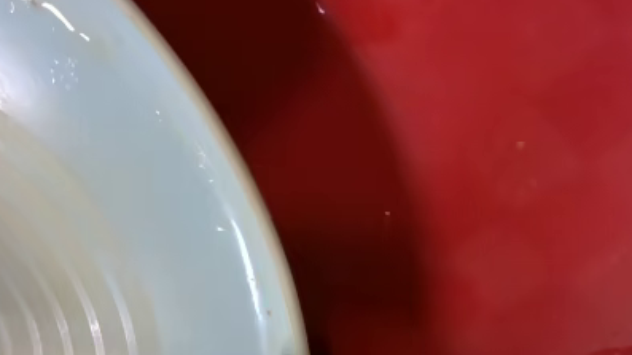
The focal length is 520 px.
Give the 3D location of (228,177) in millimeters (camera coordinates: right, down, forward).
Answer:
(-15, 0, 88)

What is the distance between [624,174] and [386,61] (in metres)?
0.037

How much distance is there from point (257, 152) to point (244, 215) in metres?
0.012

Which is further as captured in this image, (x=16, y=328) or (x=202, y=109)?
(x=16, y=328)

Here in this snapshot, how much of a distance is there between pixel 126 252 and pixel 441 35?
0.226 ft

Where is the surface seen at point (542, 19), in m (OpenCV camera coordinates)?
(0.030, -0.021, 0.069)

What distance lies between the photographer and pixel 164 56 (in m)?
0.086

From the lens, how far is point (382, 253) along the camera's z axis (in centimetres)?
8.5

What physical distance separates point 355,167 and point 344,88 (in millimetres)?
13

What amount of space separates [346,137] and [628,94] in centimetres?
3.9

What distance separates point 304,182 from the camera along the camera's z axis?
0.282 feet

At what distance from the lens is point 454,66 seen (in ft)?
0.243

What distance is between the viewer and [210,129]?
0.284ft

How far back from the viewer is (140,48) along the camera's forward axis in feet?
0.281

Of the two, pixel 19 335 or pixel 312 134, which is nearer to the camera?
pixel 312 134

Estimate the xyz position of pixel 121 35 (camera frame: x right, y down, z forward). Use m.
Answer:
(-0.032, -0.024, 0.086)

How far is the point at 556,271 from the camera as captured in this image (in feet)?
0.256

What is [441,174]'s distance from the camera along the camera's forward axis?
0.079 metres

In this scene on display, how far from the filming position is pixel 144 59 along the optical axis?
8.6 cm

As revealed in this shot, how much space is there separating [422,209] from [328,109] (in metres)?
0.021
